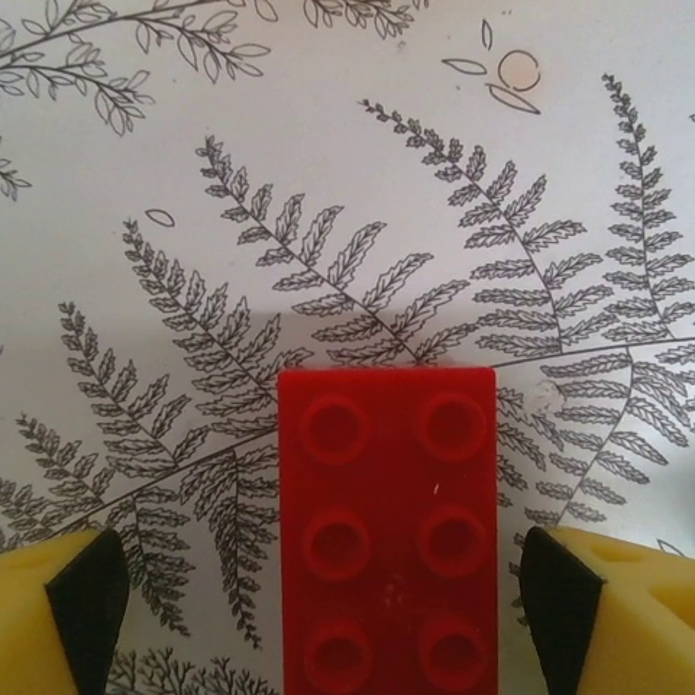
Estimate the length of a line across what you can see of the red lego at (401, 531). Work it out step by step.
Real size ≈ 3.1 cm
Edges: (281, 531), (495, 531)
Size in the image = 495 − 281 = 214 px
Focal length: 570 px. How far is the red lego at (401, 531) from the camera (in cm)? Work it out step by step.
Depth = focal length × real size / size in the image = 570 × 3.1 / 214 = 8.3 cm
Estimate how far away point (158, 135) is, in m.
0.098
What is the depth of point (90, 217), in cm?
9.8
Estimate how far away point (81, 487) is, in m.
0.099
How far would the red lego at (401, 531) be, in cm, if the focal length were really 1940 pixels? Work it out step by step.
Depth = focal length × real size / size in the image = 1940 × 3.1 / 214 = 28.1 cm
